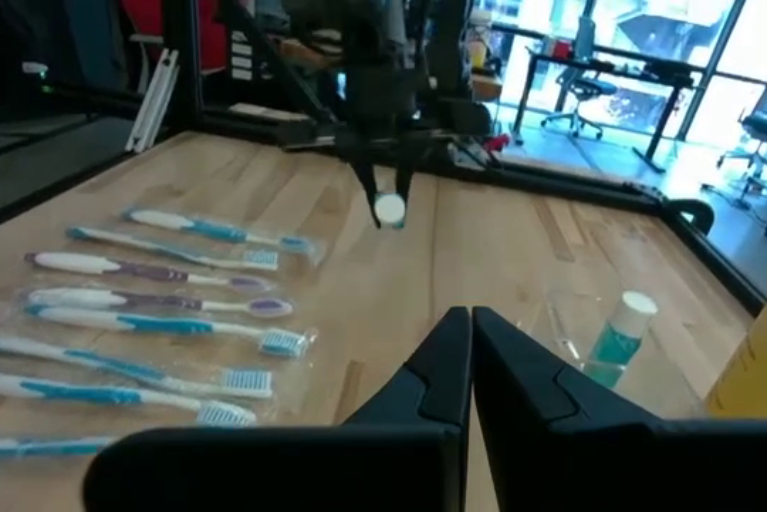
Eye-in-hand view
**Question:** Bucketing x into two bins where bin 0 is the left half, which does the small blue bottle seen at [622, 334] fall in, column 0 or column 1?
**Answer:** Column 1

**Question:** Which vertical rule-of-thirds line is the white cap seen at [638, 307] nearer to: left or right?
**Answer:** Right

